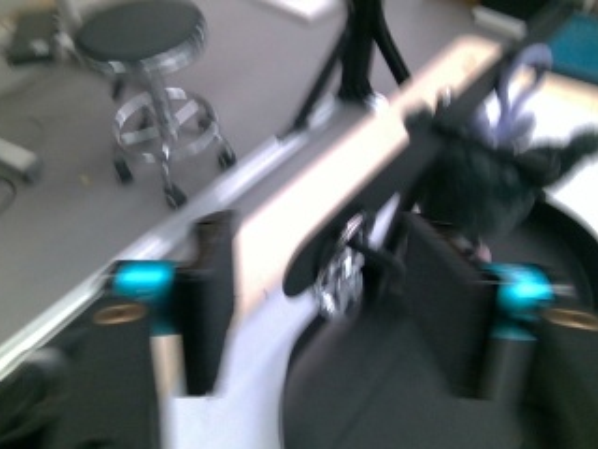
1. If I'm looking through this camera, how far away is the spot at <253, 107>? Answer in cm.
147.2
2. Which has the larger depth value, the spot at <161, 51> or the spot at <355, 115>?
spot at <355, 115>
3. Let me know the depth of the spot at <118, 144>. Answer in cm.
118.7
